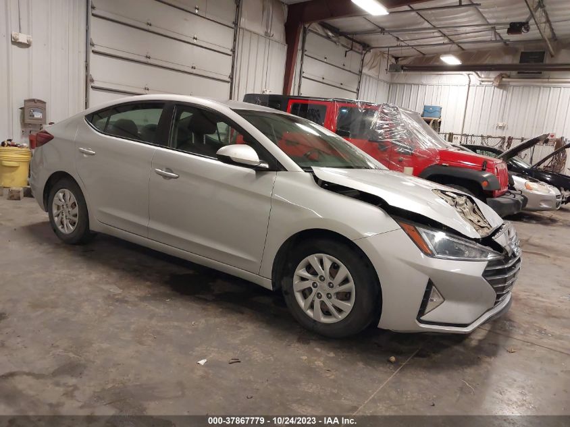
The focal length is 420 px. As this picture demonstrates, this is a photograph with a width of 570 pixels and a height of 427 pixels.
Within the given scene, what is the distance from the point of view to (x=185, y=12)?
8791 mm

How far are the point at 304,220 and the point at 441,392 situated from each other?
118 centimetres

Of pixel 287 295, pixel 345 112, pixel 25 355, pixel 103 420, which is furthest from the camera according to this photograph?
pixel 345 112

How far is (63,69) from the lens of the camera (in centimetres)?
719

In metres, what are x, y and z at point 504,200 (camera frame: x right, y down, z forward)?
(3.21, -0.20, 6.22)

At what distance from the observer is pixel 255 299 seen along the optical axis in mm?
3141

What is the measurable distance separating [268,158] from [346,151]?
964mm

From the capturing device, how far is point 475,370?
8.03 ft

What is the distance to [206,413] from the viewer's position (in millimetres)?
1872

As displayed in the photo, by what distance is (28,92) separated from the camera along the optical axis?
6.84 metres

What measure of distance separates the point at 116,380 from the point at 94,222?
1896 mm

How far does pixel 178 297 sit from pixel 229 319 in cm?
49

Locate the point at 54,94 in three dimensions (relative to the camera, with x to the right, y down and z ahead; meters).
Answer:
(-3.89, -2.00, 7.16)

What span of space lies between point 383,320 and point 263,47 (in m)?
9.80

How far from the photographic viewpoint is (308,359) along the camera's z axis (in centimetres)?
238

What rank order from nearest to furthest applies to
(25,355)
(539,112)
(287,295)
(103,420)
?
(103,420) < (25,355) < (287,295) < (539,112)

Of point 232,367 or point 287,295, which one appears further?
point 287,295

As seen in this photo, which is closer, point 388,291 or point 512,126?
point 388,291

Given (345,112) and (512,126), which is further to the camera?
(512,126)

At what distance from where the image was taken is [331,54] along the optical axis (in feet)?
43.0

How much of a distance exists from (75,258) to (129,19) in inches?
234

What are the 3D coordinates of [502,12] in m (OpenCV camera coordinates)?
(5.35, -4.96, 10.44)

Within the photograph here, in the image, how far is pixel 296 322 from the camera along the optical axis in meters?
2.84
